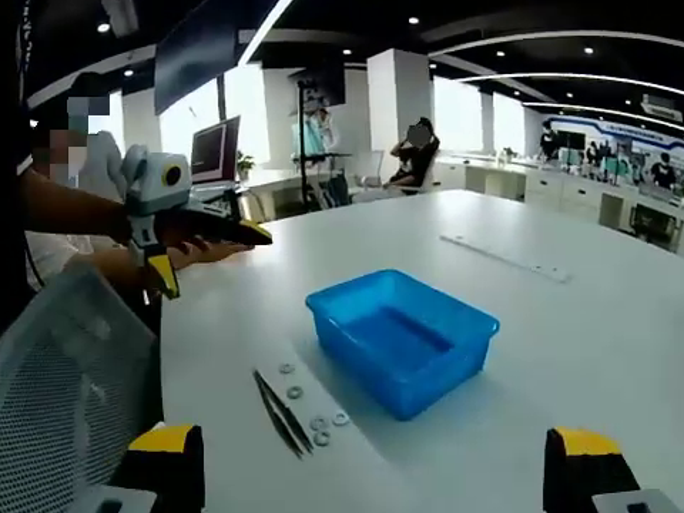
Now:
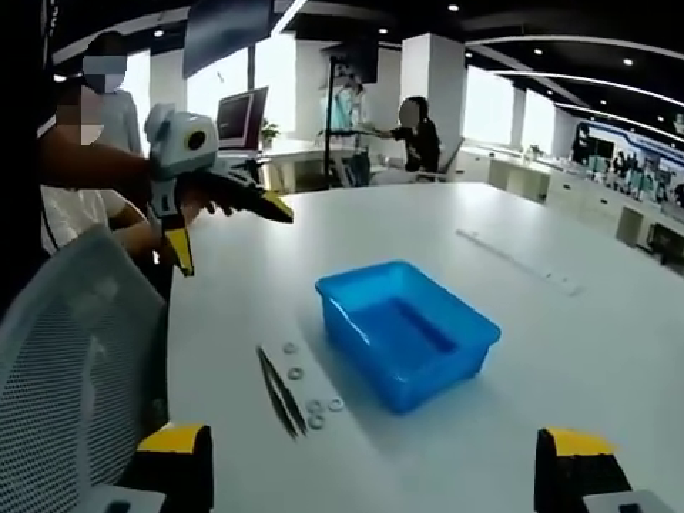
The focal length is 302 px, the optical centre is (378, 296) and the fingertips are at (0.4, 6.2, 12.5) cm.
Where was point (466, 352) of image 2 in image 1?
[466, 348]
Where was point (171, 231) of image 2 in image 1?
[154, 257]
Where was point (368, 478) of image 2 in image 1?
[379, 488]
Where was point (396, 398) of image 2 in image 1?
[399, 403]
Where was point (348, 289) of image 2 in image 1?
[339, 303]
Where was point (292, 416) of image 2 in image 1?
[295, 435]
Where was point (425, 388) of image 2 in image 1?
[428, 390]
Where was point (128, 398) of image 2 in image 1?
[124, 433]
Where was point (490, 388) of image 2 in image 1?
[495, 383]
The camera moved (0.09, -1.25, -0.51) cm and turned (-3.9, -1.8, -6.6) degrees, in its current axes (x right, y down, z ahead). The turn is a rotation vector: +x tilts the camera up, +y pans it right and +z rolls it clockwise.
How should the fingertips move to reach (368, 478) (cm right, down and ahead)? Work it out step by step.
Same point in image 1: (379, 488)
Lens distortion: too large to triangulate
Estimated depth: about 19.2 cm
Right of the camera: about -0.7 cm
Down from the camera: about 13.3 cm
Offset = (right, down, depth) - fingertips = (-0.7, 13.3, 19.2) - (0.4, 6.2, 12.5) = (-1.1, 7.1, 6.7) cm
Would the fingertips close on that exact spot? no
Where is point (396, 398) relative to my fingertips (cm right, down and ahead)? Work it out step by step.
Same point in image 1: (399, 403)
Lens distortion: small
Corrected for the turn = (399, 403) rotated by (3.9, 1.8, 6.6) degrees = (397, 383)
Shift in y = 383 - 398 = -15 px
Pixels from centre = 383 - 296 = 87 px
Depth = (focal length * move down - pixels from centre * move ahead) / shift = (302 * (-1.25) - 87 * (-0.51)) / (-15) = (-377.5 - (-44.37)) / (-15) = -333.13 / (-15) = 22.2 cm
Right of the camera: about 1.4 cm
Down from the camera: about 7.8 cm
Offset = (right, down, depth) - fingertips = (1.4, 7.8, 22.2) - (0.4, 6.2, 12.5) = (1.0, 1.6, 9.7) cm
Would the fingertips close on that exact spot? no
